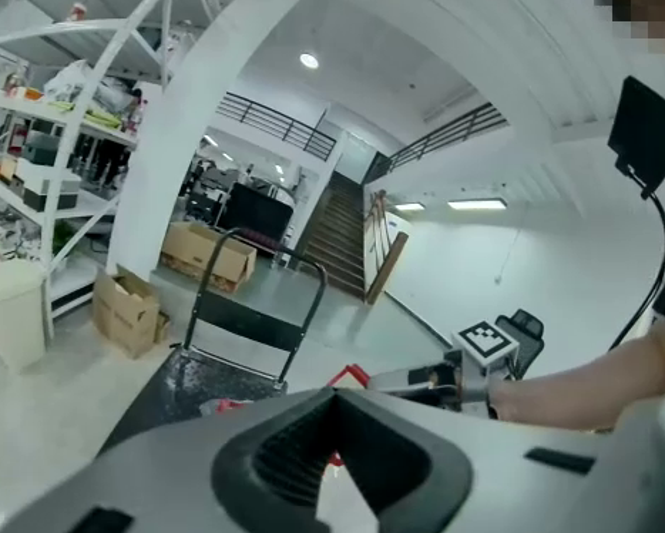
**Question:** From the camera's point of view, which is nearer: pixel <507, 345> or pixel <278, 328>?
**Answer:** Pixel <507, 345>

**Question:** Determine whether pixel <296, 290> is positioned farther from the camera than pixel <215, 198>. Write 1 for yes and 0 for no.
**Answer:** 0

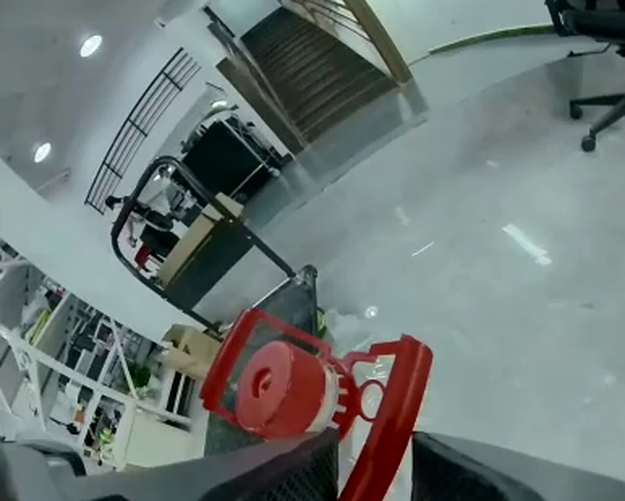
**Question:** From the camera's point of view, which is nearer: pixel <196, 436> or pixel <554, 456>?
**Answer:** Pixel <554, 456>

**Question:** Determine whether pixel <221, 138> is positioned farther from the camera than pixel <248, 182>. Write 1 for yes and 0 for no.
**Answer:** 0

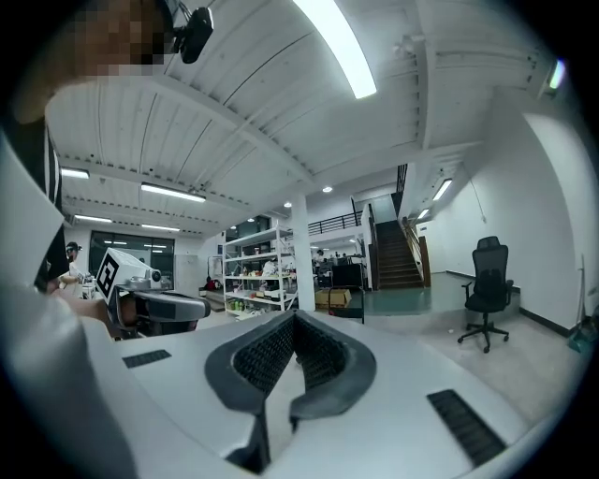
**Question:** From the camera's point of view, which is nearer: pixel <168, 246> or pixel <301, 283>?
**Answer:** Pixel <301, 283>

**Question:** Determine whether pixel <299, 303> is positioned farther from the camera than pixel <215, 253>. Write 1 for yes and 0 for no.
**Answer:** 0

